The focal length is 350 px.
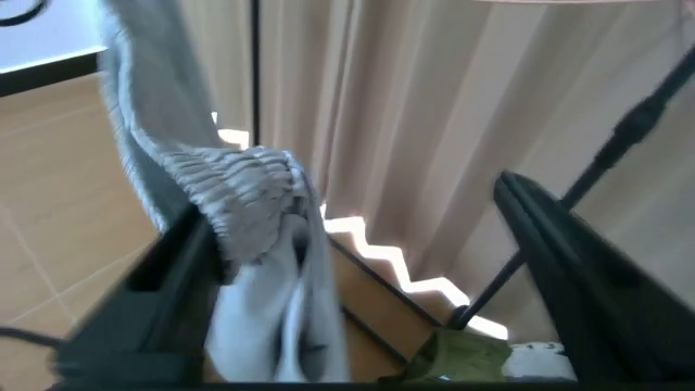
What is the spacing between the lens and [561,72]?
0.60 meters

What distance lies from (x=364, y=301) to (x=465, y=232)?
1.160 ft

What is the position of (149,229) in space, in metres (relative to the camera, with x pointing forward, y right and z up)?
(1.135, -0.634, -0.100)

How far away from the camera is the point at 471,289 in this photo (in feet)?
3.45

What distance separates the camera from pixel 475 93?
706mm

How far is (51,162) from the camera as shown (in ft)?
4.22

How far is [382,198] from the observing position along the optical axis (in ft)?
3.41

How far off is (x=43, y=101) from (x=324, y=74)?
1380 millimetres

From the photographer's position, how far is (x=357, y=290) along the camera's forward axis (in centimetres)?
106.9

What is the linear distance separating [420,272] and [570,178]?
1.799ft

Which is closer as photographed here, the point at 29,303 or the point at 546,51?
the point at 546,51

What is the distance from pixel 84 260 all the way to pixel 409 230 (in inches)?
38.87

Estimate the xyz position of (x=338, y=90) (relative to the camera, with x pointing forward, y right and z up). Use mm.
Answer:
(912, -20, 277)

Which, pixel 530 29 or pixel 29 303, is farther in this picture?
pixel 29 303

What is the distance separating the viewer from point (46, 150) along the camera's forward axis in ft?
4.33

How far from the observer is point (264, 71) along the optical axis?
3.420 ft

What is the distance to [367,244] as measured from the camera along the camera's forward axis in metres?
1.17

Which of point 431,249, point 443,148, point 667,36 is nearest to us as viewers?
point 667,36

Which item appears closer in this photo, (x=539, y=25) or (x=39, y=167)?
(x=539, y=25)

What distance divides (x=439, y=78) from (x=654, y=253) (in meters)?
0.54

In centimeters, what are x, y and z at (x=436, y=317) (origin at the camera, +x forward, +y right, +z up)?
(103.4, 26.2, -34.7)

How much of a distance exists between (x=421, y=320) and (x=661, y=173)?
0.67 meters

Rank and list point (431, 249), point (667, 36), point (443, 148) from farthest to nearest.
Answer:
point (431, 249) > point (443, 148) > point (667, 36)
